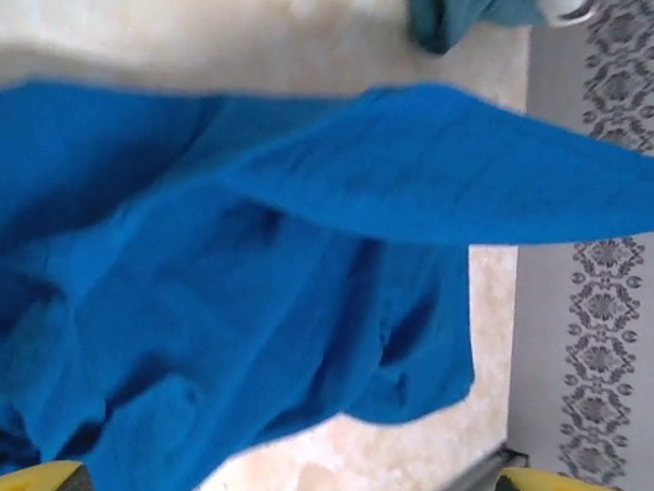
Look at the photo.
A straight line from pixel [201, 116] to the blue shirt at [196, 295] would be 3 in long.
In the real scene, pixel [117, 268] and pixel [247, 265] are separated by 3 in, point to point.
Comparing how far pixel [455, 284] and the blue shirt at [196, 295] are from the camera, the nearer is the blue shirt at [196, 295].
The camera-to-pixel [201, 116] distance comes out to 10 in.
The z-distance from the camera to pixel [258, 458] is 13 in.
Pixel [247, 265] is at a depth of 11 in.
